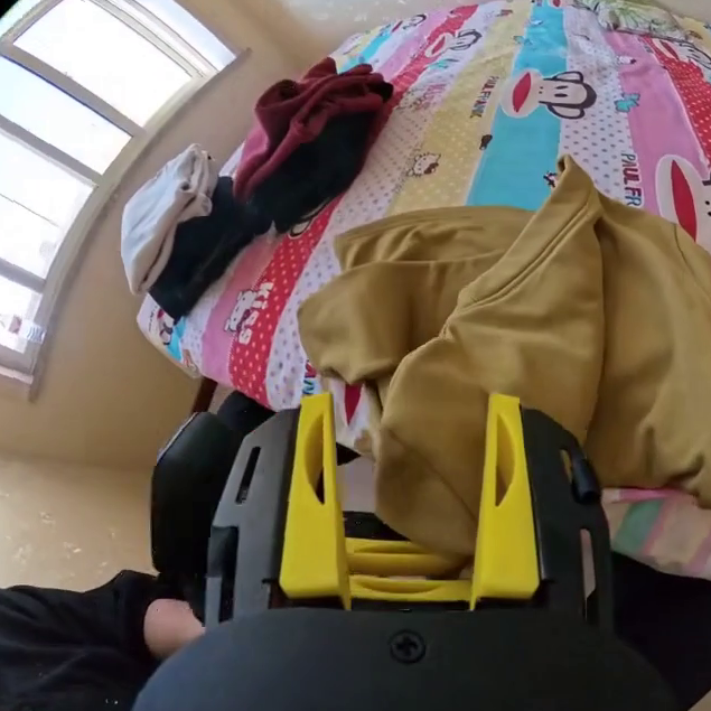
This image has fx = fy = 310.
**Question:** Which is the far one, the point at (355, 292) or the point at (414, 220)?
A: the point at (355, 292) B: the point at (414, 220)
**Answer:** B

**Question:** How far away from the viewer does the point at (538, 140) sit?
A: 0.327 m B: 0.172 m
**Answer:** A

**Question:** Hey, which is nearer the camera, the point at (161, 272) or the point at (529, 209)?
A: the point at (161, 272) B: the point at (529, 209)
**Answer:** B

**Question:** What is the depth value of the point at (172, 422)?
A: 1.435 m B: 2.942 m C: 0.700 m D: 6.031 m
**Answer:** A

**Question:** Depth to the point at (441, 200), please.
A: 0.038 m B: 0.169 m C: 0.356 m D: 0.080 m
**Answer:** C

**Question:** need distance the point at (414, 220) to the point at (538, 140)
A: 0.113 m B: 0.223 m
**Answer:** B

